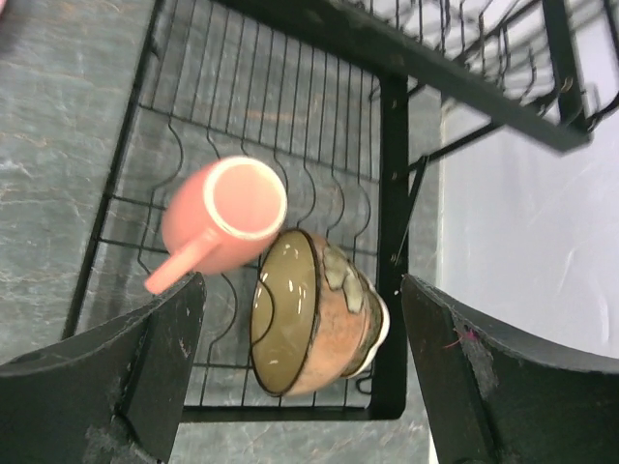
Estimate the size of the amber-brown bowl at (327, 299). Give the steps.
Actual span ~ 11.0 cm
Edge pixels: (309, 234), (309, 391)
Apparent span = 391 - 234 = 157 px
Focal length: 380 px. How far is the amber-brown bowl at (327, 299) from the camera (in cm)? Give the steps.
Depth = focal length * actual span / apparent span = 380 * 11.0 / 157 = 26.6 cm
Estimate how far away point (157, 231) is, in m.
0.34
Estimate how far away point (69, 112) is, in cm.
33.0
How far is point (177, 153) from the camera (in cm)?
36.8
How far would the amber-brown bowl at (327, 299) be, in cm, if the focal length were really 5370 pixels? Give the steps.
Depth = focal length * actual span / apparent span = 5370 * 11.0 / 157 = 376.2 cm
